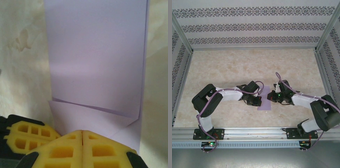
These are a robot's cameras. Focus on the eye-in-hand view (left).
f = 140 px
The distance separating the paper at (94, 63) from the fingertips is 5.6 cm.
